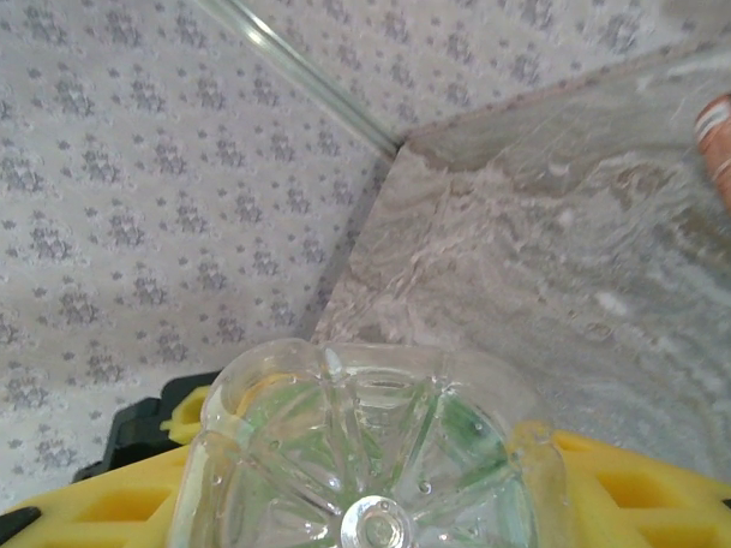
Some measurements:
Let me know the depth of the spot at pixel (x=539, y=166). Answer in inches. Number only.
20.5
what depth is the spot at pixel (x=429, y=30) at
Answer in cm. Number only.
58.3
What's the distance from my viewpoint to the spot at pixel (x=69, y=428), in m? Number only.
0.600
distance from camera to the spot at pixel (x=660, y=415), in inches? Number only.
12.3
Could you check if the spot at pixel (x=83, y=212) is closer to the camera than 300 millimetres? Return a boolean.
False
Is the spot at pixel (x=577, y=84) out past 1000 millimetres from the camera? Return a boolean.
False
